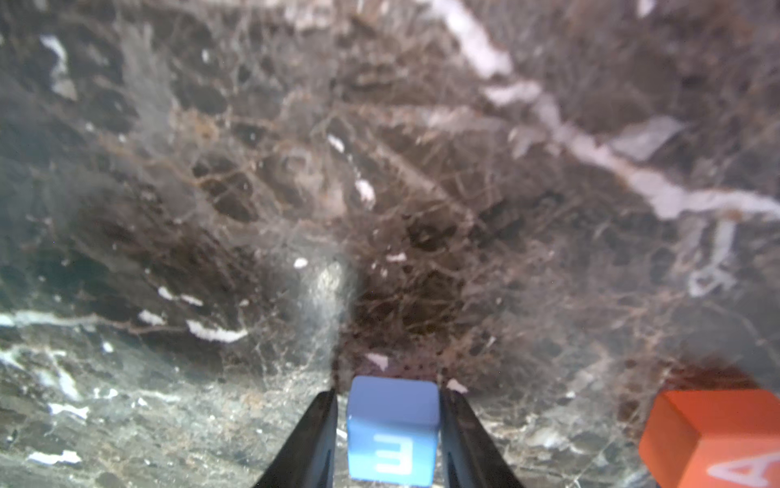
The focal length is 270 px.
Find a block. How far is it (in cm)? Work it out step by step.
Location: (391, 407)
Opposite edges: (347, 427), (438, 435)
Apparent size = sqrt((438 - 347)**2 + (435 - 427)**2) = 91 px
Real size ~ 2.7 cm
Depth = focal length * real size / apparent size = 270 * 2.7 / 91 = 8.0 cm
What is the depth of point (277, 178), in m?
0.075
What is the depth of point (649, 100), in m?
0.061
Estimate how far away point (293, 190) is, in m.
0.076
